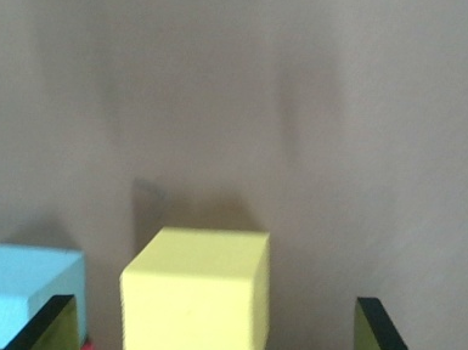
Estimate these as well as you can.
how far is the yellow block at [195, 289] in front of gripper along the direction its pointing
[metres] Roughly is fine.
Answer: 0.03 metres
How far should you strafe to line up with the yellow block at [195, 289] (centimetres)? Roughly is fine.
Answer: left: 1 centimetre
